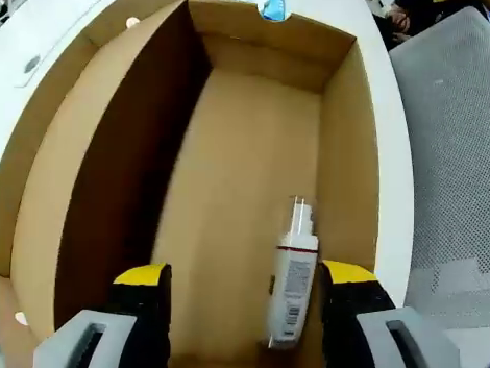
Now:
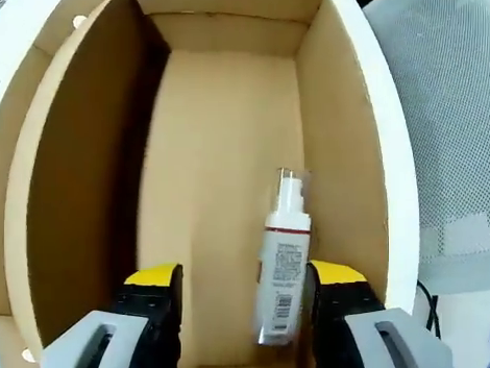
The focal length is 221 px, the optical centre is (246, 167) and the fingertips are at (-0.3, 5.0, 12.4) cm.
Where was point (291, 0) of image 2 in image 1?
[324, 42]
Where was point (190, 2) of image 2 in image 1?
[239, 30]
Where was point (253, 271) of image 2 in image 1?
[265, 282]
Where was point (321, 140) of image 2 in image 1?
[332, 174]
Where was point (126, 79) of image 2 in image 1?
[171, 88]
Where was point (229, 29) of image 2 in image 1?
[267, 58]
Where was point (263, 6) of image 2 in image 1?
[300, 44]
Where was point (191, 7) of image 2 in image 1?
[239, 34]
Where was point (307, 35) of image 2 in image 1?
[334, 75]
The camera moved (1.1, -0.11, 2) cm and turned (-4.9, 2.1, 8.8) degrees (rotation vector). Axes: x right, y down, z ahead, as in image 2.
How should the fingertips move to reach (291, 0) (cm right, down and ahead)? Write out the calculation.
Same point in image 1: (324, 42)
Lens distortion: too large to triangulate
Depth by eye ≈ 13.0 cm
Right of the camera ≈ 3.4 cm
Down from the camera ≈ -12.7 cm
Offset = (right, down, depth) - fingertips = (3.4, -12.7, 13.0) - (-0.3, 5.0, 12.4) = (3.7, -17.7, 0.6) cm
Would the fingertips close on that exact spot? no
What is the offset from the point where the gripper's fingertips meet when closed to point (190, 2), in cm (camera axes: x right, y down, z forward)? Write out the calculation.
Same point in image 1: (239, 30)
Lens distortion: too large to triangulate
Depth by eye ≈ 13.2 cm
Right of the camera ≈ -4.4 cm
Down from the camera ≈ -12.8 cm
Offset = (right, down, depth) - fingertips = (-4.4, -12.8, 13.2) - (-0.3, 5.0, 12.4) = (-4.1, -17.8, 0.8) cm
Would the fingertips close on that exact spot? no
